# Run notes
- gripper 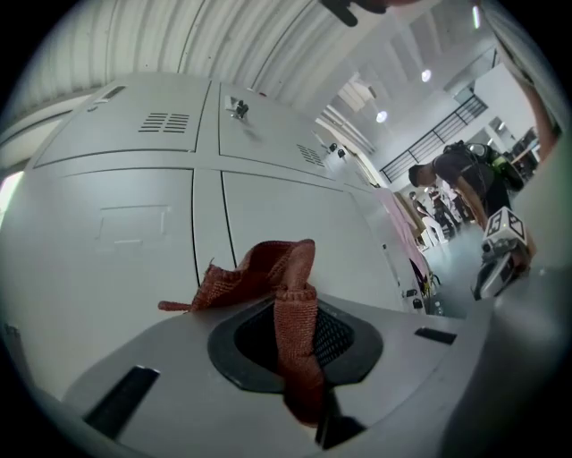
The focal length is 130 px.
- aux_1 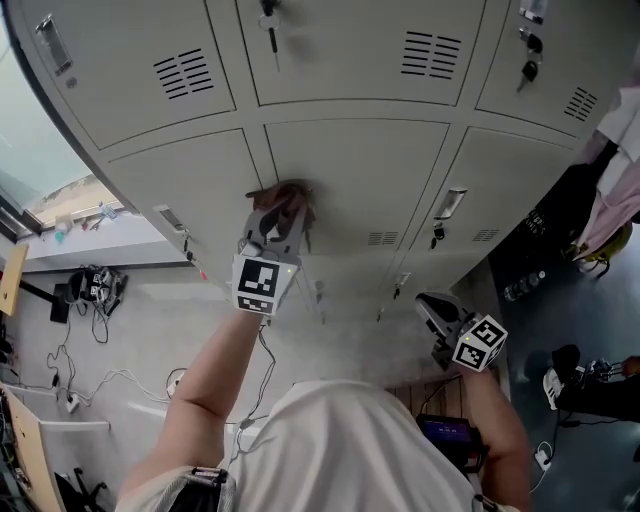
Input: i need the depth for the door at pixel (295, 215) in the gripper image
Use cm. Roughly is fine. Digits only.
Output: 17
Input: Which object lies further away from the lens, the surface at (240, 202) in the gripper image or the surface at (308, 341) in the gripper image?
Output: surface at (240, 202) in the gripper image
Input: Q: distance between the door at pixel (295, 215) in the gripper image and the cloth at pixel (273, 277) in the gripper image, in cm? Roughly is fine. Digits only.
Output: 9
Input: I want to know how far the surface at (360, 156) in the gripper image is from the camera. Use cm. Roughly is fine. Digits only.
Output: 472
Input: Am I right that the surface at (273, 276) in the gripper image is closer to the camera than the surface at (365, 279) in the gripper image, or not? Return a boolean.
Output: True
